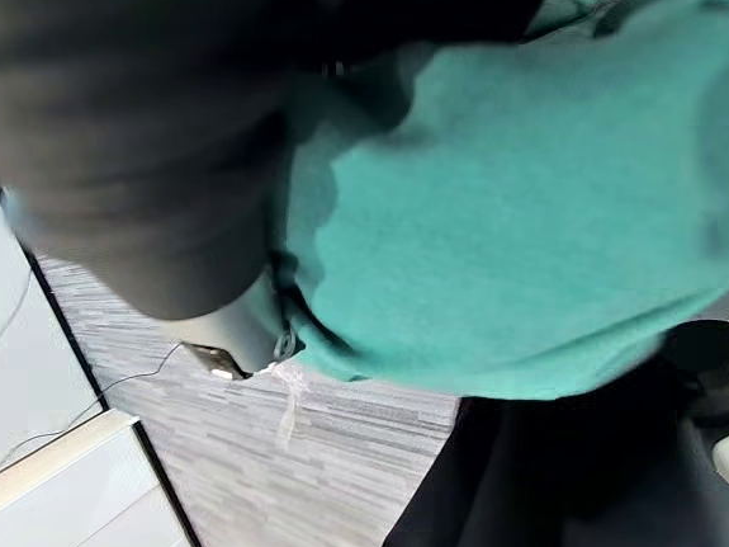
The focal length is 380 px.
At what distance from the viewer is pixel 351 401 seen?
1.208 meters

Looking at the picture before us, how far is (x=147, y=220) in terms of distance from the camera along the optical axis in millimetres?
80

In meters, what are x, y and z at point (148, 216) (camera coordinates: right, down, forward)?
(-0.046, -0.012, 0.079)

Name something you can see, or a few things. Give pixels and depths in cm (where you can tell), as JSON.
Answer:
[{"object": "dark cover", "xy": [110, 128], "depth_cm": 6.4}, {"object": "green cloth", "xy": [516, 217]}]

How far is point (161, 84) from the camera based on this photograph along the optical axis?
0.259 feet

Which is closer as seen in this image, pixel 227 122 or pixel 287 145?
pixel 227 122

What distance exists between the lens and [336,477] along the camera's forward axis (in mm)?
1360

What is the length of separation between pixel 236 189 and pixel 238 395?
1605mm

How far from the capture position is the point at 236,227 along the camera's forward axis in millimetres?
92

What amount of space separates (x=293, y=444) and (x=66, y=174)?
153.8 centimetres

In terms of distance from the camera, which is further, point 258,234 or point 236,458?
point 236,458

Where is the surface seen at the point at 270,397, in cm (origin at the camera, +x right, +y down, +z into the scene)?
(-35.6, 47.1, 142.0)

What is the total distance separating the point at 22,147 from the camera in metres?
0.063

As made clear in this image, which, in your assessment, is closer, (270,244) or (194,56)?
(194,56)

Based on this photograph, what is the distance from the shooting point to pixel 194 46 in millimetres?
79

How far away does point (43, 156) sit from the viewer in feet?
0.214

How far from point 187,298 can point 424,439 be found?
3.719 ft

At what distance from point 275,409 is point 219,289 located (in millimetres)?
1445
